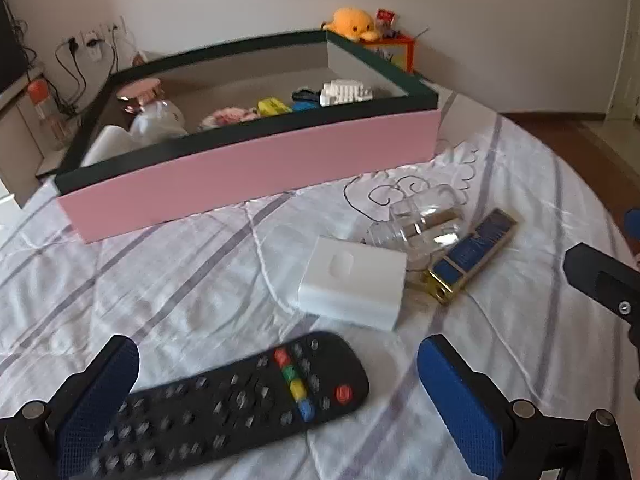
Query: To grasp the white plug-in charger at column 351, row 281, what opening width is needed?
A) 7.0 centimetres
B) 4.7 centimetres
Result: B
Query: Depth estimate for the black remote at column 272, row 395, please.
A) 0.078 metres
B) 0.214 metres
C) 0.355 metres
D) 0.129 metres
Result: D
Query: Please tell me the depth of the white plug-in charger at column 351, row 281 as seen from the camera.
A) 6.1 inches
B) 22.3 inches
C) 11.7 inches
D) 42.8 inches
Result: A
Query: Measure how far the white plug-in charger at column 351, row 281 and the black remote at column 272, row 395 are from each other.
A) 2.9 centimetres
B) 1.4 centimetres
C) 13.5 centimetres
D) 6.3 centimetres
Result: D
